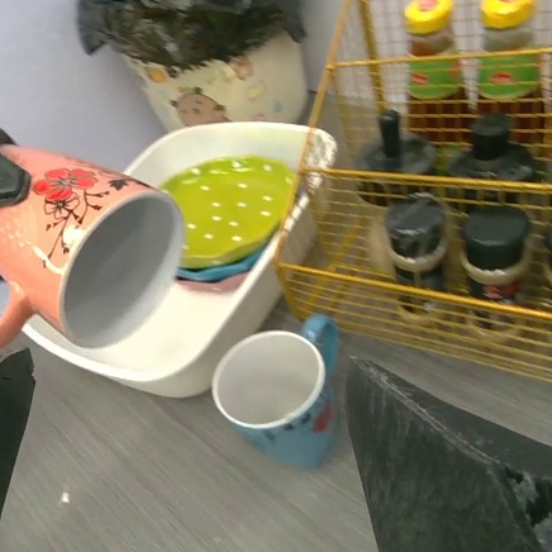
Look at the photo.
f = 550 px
Operator: If the dark bottle @ <496, 158> and the mug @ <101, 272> were packed in a box in reverse order from how the photo shows them, which side would the dark bottle @ <496, 158> be on, right or left?
Robot: left
Operator: From the wrist camera's view, if the gripper slides right, is it moving away from or toward the dark bottle @ <496, 158>?
Robot: toward
Operator: Gripper's leading side when heading for the mug, camera view: right or left?
Robot: left
Operator: In OpenGL-style texture coordinates with v = 0 at the bottom of the image, which has the greater v, the dark bottle @ <496, 158> or the mug?
Robot: the dark bottle
